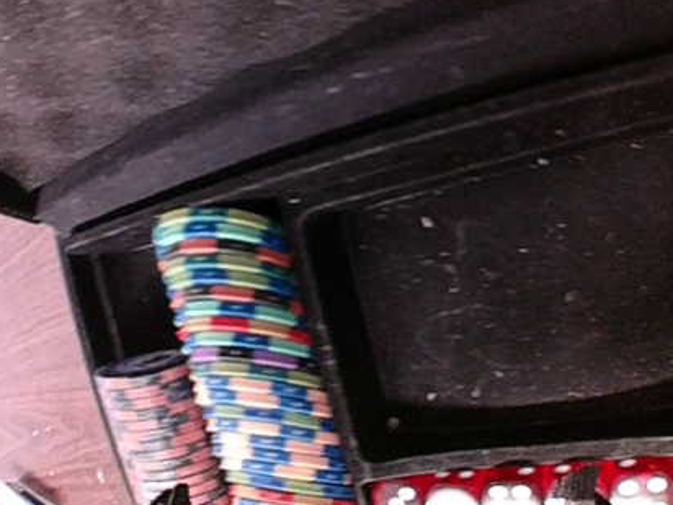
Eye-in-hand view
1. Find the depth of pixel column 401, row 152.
0.110 meters.
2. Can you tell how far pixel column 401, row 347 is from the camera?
0.148 meters.
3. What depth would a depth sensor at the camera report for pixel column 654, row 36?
0.079 meters.
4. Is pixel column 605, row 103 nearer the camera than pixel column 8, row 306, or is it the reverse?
Pixel column 605, row 103.
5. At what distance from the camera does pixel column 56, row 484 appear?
0.288 meters.
